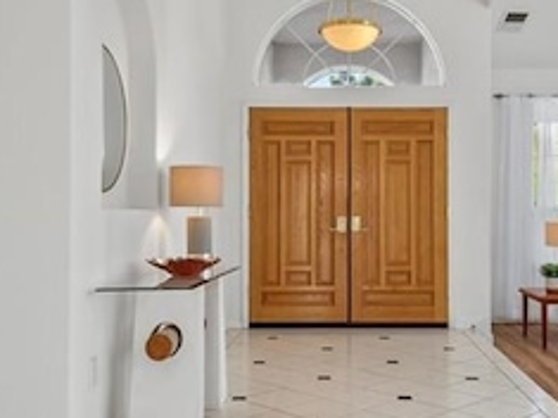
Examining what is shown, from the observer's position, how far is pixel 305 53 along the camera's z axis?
727 cm

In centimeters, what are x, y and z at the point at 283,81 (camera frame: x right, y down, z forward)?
(8, -132, 728)

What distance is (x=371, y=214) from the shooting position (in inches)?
281

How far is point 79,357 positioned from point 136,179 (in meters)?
1.63

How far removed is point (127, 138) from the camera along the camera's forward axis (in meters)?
4.43

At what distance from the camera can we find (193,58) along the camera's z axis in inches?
221

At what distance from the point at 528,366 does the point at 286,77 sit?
3730 millimetres

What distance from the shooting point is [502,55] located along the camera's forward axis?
8045 millimetres

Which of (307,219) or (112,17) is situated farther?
(307,219)

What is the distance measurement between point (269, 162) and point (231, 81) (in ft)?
2.98

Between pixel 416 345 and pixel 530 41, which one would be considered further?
pixel 530 41

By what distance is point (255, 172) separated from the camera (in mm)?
7239

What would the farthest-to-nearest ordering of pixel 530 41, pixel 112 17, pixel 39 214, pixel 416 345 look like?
1. pixel 530 41
2. pixel 416 345
3. pixel 112 17
4. pixel 39 214

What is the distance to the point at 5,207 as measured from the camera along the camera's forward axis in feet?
10.4

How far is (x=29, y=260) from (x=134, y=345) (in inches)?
27.5

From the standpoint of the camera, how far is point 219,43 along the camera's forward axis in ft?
22.3

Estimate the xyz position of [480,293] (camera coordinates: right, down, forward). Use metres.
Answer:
(2.08, 0.86, 6.98)

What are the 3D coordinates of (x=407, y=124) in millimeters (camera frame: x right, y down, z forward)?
(1332, -864, 7043)

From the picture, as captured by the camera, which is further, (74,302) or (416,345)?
(416,345)

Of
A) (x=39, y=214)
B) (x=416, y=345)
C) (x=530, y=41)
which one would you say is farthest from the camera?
(x=530, y=41)

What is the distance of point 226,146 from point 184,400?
3963mm

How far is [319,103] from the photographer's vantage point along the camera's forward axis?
7.15 meters

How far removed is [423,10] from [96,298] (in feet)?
16.1
